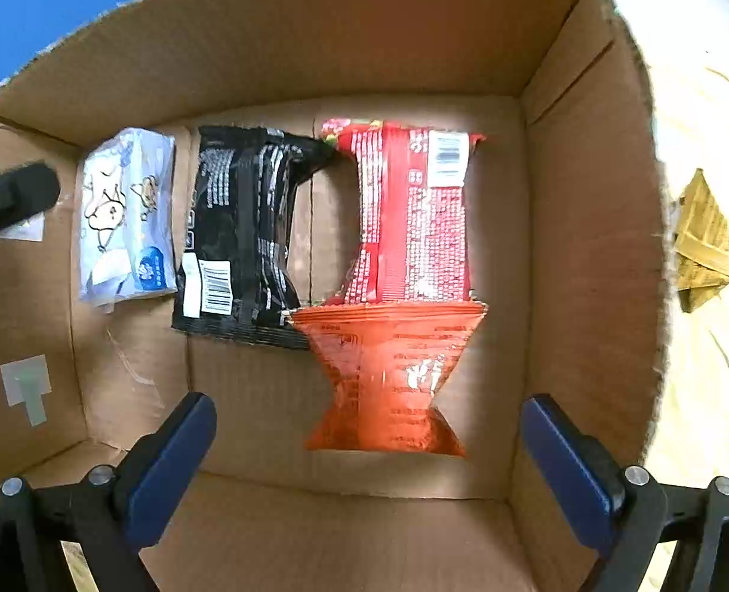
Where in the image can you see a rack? I can't answer that: there isn't a rack in the photo.
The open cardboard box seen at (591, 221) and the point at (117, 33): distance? about 21.7 cm
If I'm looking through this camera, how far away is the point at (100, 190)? about 17.2 cm
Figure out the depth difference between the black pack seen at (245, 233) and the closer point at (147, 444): about 10.5 cm
